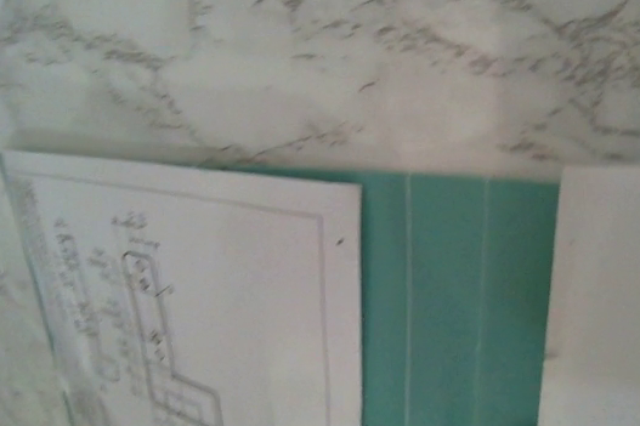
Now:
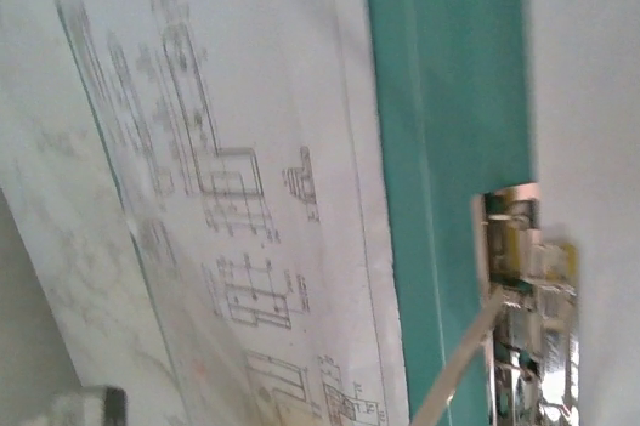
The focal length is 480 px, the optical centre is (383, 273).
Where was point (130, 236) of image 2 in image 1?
[62, 392]
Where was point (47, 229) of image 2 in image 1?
out of view
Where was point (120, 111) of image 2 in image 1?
[64, 286]
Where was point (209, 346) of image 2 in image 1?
out of view
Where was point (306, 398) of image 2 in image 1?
out of view
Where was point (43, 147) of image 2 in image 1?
out of view
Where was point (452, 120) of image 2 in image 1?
out of view
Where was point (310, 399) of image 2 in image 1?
out of view
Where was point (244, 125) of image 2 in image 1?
[209, 370]
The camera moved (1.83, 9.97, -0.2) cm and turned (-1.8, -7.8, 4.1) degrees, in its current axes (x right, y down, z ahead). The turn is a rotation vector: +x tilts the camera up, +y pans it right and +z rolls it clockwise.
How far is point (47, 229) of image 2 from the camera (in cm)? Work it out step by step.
Same point in image 1: out of view, so can't triangulate
Estimated depth ≈ 41.0 cm
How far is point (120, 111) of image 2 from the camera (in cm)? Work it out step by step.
Same point in image 1: (64, 286)
Lens distortion: small
Corrected for the turn = (64, 286) rotated by (1.8, 7.8, -4.1) degrees = (152, 289)
Shift in y = 289 − 111 = 178 px
Pixels from centre = 289 − 273 = 16 px
Depth = (focal length × move down − pixels from centre × move ahead) / shift = (480 × 9.97 − 16 × (-0.2)) / 178 = (4785.6 − (-3.2)) / 178 = 4788.8 / 178 = 26.9 cm
